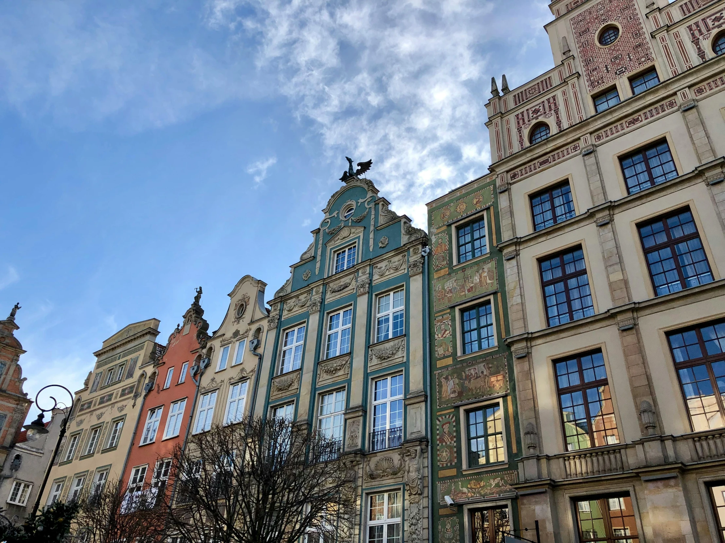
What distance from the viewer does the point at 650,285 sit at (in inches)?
655

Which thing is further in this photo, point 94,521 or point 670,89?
point 94,521

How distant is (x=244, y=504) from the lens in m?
20.1

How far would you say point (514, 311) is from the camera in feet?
62.7

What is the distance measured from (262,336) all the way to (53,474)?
1686cm

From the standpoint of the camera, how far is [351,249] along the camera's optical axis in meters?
26.7

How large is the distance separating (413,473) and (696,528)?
7.87 meters

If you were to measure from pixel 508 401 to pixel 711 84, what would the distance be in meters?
11.4

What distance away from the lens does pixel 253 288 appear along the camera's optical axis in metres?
30.3

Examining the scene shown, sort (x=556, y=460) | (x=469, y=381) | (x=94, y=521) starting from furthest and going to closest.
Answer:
(x=94, y=521)
(x=469, y=381)
(x=556, y=460)

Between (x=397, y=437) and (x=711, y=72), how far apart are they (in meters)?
15.0

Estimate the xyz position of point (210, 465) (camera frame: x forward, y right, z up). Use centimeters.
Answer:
(1984, -497, -635)

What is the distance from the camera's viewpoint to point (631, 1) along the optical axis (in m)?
22.4

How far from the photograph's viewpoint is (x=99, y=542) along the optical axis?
2239 cm

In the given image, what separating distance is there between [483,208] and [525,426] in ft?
28.5

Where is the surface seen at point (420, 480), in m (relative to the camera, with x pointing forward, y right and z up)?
(18.27, 1.76, -6.30)

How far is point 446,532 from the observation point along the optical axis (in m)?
17.0

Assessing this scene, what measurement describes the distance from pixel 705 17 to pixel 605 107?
4.05 m

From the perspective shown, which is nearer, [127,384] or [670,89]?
[670,89]

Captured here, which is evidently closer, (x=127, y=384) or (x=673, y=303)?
(x=673, y=303)

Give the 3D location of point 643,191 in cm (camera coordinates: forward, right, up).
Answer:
(1797, 832, 236)

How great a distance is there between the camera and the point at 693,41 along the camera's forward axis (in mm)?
19734

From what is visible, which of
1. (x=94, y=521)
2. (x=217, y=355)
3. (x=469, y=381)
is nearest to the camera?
(x=469, y=381)
